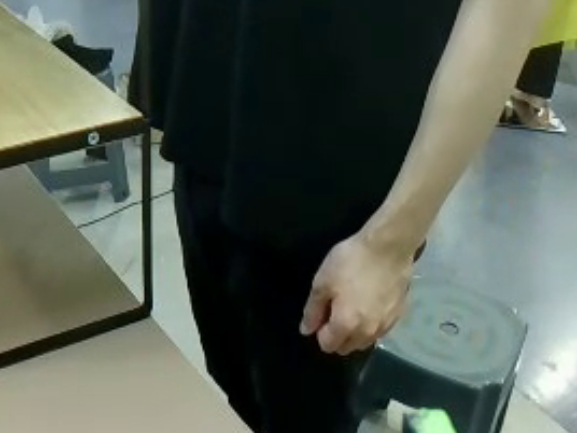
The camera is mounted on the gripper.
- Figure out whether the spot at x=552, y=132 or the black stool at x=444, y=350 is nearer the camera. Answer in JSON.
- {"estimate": "black stool at x=444, y=350"}
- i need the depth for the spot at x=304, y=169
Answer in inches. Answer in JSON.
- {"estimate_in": 26.0}
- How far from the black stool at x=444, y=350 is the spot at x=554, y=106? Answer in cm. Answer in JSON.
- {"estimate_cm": 228.1}
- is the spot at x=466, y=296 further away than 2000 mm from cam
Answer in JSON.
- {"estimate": false}
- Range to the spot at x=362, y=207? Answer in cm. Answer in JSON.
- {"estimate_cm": 68.3}
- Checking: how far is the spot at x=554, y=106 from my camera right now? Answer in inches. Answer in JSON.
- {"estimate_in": 126.8}
